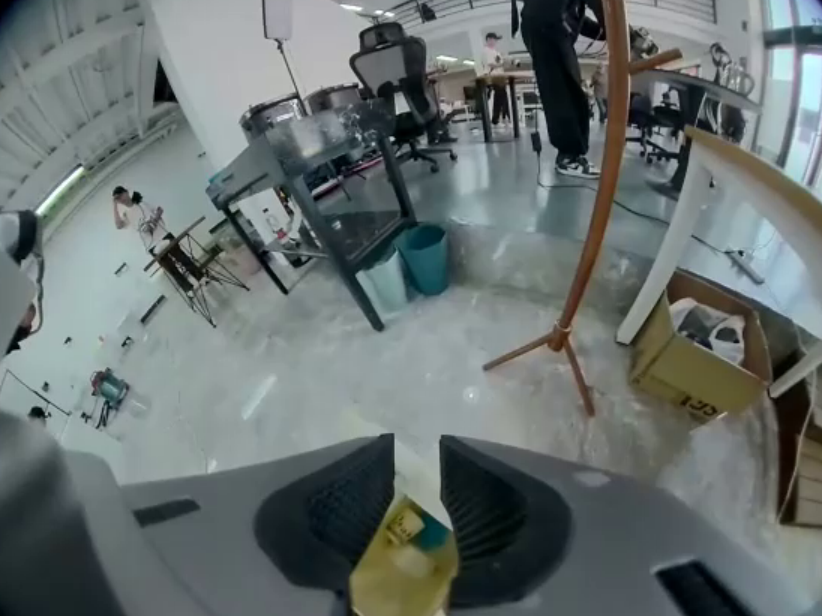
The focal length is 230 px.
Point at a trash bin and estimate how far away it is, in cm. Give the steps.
Pixel: (425, 278)
Opposite edges: (416, 226), (442, 292)
Apparent span = sqrt((442 - 416)**2 + (292 - 226)**2) = 71 px
True span ~ 34.2 cm
Depth = focal length * true span / apparent span = 230 * 34.2 / 71 = 110.8 cm
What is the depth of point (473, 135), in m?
2.57
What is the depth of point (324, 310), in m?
1.29
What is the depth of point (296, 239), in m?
1.14
